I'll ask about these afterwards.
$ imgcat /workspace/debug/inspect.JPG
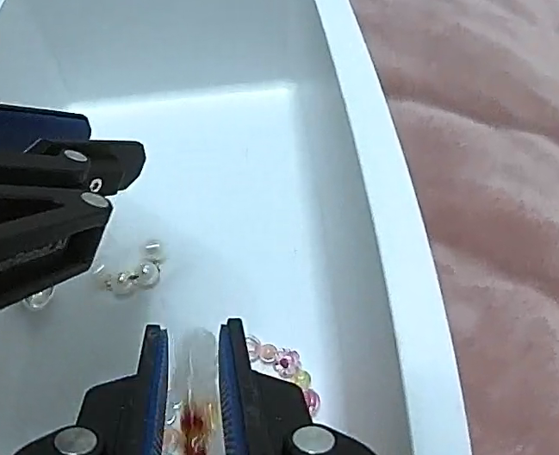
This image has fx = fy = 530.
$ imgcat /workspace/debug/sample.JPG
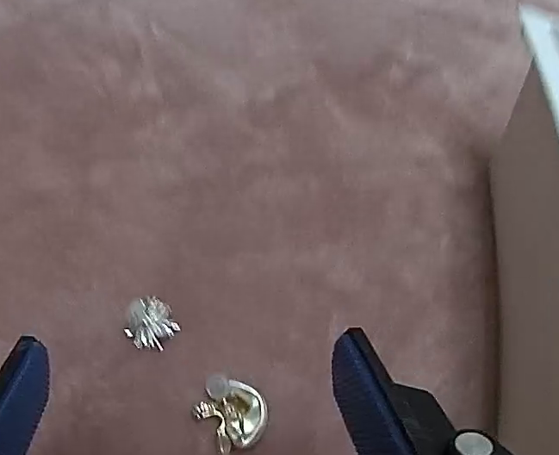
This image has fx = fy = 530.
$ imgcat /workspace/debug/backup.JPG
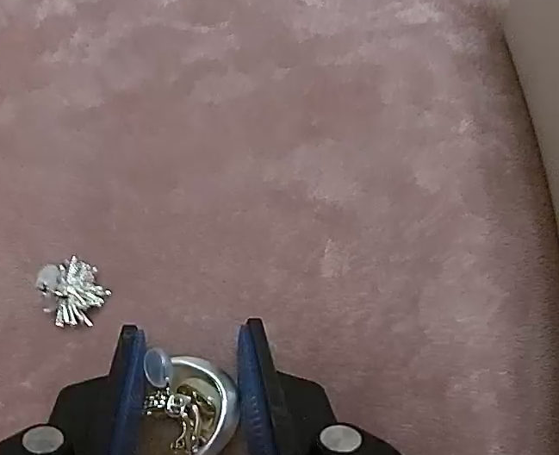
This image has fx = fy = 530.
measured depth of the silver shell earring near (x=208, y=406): 12.7 cm
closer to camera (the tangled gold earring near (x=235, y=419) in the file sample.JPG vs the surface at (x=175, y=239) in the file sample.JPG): the tangled gold earring near (x=235, y=419) in the file sample.JPG
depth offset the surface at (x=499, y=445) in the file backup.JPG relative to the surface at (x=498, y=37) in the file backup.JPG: -7.9 cm
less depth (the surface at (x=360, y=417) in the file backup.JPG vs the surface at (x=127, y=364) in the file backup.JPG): the surface at (x=127, y=364) in the file backup.JPG
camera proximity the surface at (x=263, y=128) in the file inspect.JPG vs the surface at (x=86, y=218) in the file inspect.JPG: the surface at (x=86, y=218) in the file inspect.JPG
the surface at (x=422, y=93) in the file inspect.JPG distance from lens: 30.4 cm
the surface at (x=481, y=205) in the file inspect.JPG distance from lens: 25.9 cm
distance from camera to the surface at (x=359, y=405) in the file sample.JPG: 10.4 cm
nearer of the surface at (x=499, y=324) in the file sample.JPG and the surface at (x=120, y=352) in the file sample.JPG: the surface at (x=120, y=352) in the file sample.JPG
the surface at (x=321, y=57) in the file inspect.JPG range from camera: 21.6 cm
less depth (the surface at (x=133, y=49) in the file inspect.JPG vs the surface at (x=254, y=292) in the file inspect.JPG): the surface at (x=254, y=292) in the file inspect.JPG
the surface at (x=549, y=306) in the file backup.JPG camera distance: 14.5 cm
